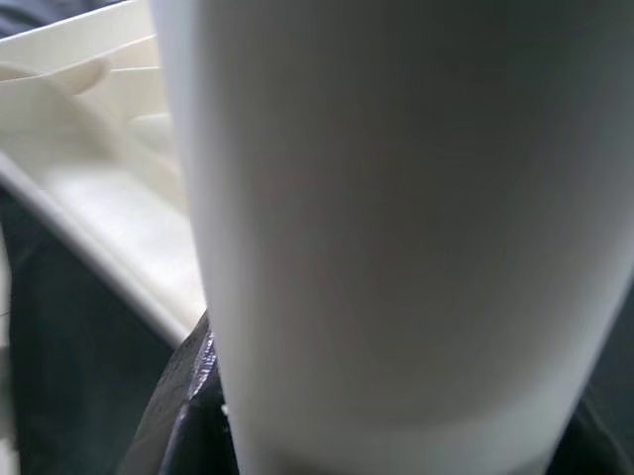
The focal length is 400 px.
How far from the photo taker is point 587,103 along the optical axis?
45 mm

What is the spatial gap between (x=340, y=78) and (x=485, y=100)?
16mm

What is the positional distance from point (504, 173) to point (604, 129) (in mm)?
13

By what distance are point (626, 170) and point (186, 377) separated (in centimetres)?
6.9

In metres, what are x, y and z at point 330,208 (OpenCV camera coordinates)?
(0.002, -0.003, 0.050)

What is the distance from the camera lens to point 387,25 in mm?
42

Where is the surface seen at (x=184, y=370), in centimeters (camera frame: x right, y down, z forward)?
(-2.2, 2.3, 6.6)

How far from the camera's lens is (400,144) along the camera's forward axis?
0.149 ft

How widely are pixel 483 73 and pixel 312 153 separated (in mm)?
21

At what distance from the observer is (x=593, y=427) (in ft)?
0.20

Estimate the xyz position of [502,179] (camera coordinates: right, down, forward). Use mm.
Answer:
(22, -6, 46)

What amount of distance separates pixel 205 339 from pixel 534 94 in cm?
6.1

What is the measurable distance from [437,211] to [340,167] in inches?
0.50

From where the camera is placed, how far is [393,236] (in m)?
0.05

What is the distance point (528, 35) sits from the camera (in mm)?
42

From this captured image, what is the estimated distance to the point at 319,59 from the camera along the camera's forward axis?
0.147 ft

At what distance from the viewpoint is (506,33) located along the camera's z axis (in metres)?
0.04

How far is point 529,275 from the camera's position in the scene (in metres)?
0.05
